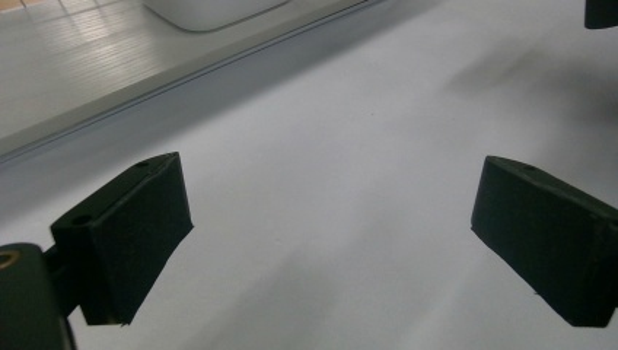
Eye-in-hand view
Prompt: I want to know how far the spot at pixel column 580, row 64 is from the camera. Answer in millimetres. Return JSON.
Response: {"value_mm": 259}

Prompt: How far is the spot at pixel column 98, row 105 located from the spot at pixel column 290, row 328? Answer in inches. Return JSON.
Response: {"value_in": 6.7}

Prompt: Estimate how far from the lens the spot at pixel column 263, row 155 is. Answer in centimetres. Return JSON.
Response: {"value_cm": 18.6}

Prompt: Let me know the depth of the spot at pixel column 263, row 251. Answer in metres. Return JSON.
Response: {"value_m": 0.148}

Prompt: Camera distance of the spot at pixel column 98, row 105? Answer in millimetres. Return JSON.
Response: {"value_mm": 189}

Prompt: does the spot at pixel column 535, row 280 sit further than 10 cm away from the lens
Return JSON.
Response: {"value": false}

